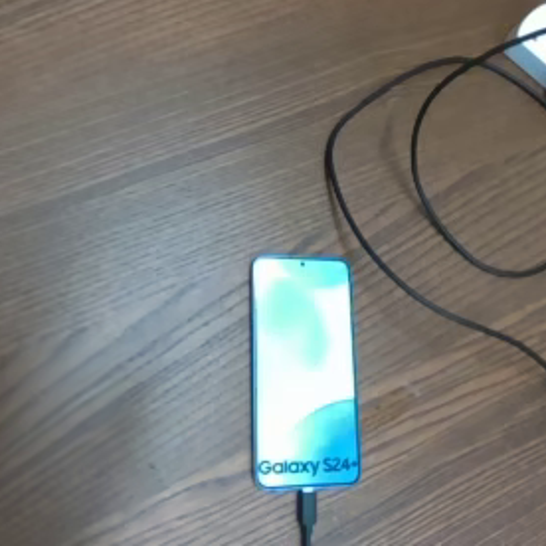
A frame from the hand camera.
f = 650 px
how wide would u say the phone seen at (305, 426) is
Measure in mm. 74
